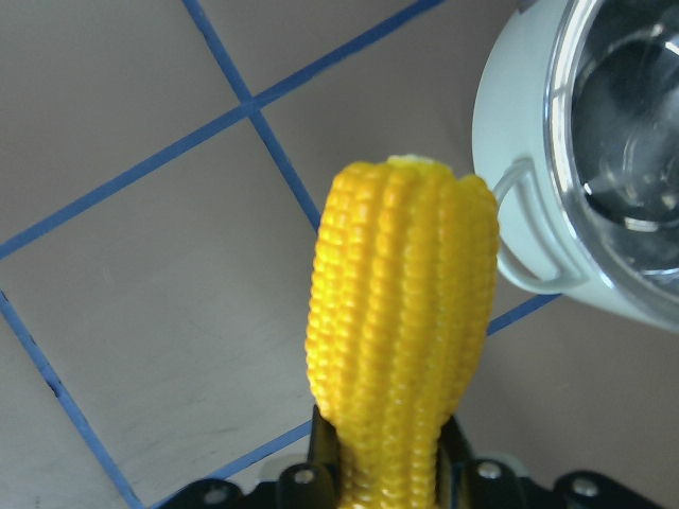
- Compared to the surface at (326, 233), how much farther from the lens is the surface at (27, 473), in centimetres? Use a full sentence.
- Along the depth axis, the surface at (27, 473) lies beyond the surface at (326, 233) by 25.6 cm.
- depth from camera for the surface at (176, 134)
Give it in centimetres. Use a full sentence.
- The surface at (176, 134) lies at roughly 36.2 cm from the camera.
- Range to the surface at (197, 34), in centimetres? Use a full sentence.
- From the lens, the surface at (197, 34) is about 35.4 cm away.
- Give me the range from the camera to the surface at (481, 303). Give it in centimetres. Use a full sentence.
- In camera coordinates, the surface at (481, 303) has a depth of 13.1 cm.
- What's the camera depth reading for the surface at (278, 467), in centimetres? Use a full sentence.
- The distance between the lens and the surface at (278, 467) is 39.9 cm.
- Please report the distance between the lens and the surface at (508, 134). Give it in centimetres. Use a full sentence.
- The estimated depth of the surface at (508, 134) from the camera is 28.5 cm.
